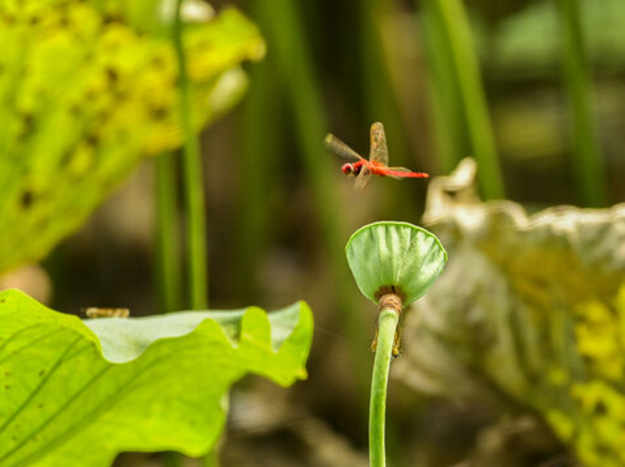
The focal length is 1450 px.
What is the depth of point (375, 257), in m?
0.68
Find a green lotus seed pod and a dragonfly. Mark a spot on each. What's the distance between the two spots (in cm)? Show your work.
Green lotus seed pod: at (395, 259), depth ≈ 67.6 cm
Dragonfly: at (372, 160), depth ≈ 70.5 cm
Gap across the image ≈ 4.9 cm
Depth gap = 70.5 - 67.6 = 2.9 cm
Total distance = √(gap across the image² + depth gap²) = √(4.9² + 2.9²) = 5.7 cm
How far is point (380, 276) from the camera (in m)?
0.68
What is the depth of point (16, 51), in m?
1.06
